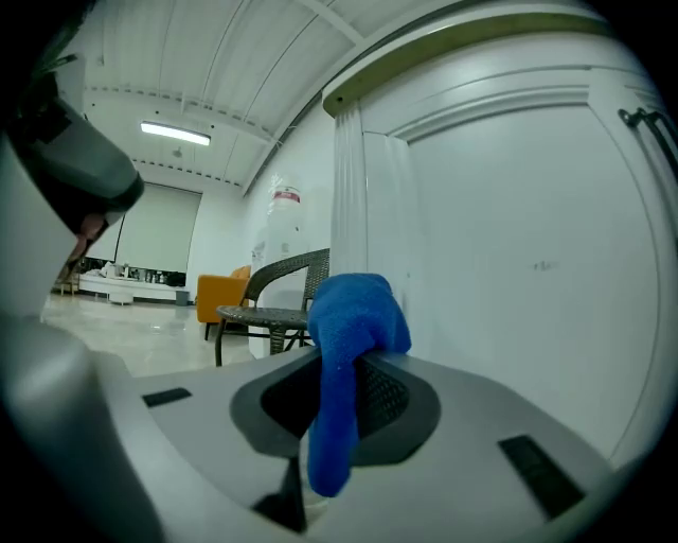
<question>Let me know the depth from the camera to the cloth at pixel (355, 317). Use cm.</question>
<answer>Around 9.7 cm.</answer>
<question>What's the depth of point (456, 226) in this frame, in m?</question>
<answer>Maybe 0.097 m.</answer>
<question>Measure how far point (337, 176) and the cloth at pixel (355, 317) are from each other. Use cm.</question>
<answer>It comes to 17.1 cm.</answer>
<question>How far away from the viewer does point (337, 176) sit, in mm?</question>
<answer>Looks like 186 mm.</answer>
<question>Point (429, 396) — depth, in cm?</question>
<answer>The depth is 4.6 cm.</answer>
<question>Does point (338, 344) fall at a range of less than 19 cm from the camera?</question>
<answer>Yes.</answer>
